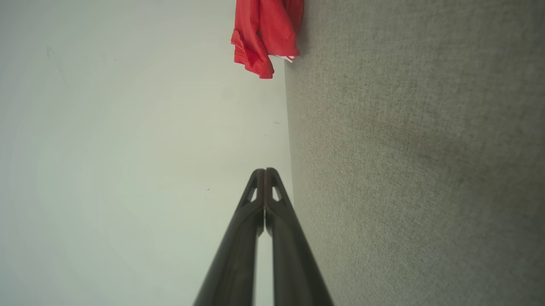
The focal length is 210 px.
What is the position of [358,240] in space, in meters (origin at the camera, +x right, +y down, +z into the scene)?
(0.074, 0.076, 0.178)

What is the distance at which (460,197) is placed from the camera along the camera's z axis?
0.310ft

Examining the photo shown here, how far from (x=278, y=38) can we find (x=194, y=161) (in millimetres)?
443

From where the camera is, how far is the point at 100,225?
2.089 ft

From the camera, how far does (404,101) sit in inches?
4.28

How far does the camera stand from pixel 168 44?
45.0 cm

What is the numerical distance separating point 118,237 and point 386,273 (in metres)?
0.810

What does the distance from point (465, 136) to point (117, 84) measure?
0.599 m

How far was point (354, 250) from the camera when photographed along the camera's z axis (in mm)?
187

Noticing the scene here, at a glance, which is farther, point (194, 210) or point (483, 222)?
point (194, 210)

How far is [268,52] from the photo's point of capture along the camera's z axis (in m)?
0.264

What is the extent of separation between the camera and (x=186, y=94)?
1.648 feet

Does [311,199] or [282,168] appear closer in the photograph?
[311,199]

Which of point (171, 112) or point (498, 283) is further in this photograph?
point (171, 112)

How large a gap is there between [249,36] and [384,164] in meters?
0.220

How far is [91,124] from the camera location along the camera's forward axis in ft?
1.640

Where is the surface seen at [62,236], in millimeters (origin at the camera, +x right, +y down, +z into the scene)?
(-668, 270, 635)
